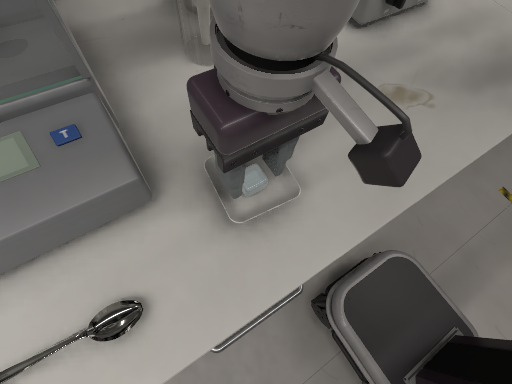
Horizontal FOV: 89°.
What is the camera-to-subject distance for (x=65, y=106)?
0.242 m

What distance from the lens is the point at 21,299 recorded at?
0.232 m

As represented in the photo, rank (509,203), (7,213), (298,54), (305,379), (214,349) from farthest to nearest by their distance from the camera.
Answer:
(509,203) → (305,379) → (214,349) → (7,213) → (298,54)

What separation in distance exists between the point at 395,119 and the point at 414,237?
3.685 ft

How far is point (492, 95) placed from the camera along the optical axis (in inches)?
16.10

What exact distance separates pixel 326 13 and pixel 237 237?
216 millimetres

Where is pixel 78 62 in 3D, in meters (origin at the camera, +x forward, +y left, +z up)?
(0.222, 0.152, 0.111)

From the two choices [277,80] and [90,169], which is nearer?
[277,80]

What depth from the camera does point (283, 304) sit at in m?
0.419

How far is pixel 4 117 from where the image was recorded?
225mm

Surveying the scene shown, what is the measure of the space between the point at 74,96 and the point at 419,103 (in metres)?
0.440

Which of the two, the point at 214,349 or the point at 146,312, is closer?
the point at 146,312

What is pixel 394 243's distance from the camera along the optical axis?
1249mm

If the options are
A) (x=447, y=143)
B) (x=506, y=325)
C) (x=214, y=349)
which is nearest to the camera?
(x=447, y=143)

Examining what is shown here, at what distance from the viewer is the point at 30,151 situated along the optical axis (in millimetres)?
230

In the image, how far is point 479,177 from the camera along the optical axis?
1.465 m

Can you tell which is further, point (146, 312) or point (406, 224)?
point (406, 224)

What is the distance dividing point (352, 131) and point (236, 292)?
0.188m

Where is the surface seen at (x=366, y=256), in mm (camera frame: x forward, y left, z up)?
(1209, -516, -301)

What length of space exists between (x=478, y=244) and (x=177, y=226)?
5.183ft

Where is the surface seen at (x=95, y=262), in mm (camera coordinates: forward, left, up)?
(251, 156, -68)

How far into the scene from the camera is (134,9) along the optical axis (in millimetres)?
418

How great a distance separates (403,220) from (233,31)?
4.685 feet
